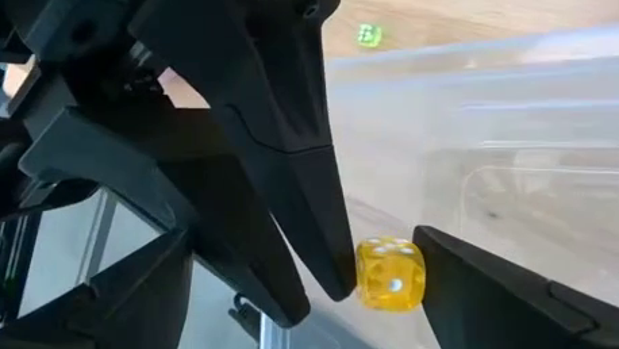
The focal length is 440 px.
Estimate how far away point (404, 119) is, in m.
0.312
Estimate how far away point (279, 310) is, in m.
0.115
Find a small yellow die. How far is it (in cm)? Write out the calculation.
Position in the image: (389, 273)
Endpoints: (390, 237), (390, 311)
Apparent size = 311 − 237 = 74 px
Actual size ≈ 1.7 cm
Depth = focal length × actual size ÷ apparent size = 440 × 1.7 ÷ 74 = 10.1 cm
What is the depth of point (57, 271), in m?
2.176
